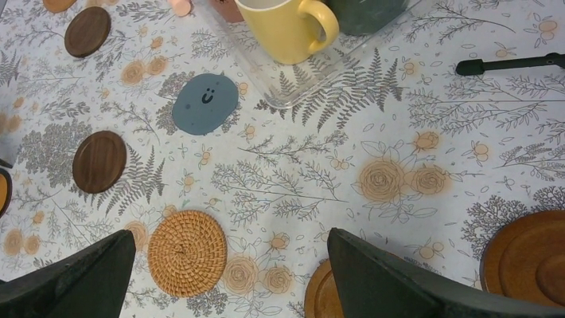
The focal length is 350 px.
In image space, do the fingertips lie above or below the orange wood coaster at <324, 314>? The fingertips appear above the orange wood coaster at <324, 314> in the picture.
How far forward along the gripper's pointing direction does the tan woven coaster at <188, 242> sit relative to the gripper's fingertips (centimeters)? The tan woven coaster at <188, 242> is 12.8 cm ahead.
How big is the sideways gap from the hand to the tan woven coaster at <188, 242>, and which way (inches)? 2.0 in left to line up with the tan woven coaster at <188, 242>.
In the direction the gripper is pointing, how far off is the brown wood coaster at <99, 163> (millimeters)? Estimated 252 mm.
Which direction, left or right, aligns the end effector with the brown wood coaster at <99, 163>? Hmm, left.
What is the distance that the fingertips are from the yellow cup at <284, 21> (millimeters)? It measures 256 mm.
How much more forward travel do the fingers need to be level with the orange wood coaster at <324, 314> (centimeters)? 3.8 cm from the fingertips.
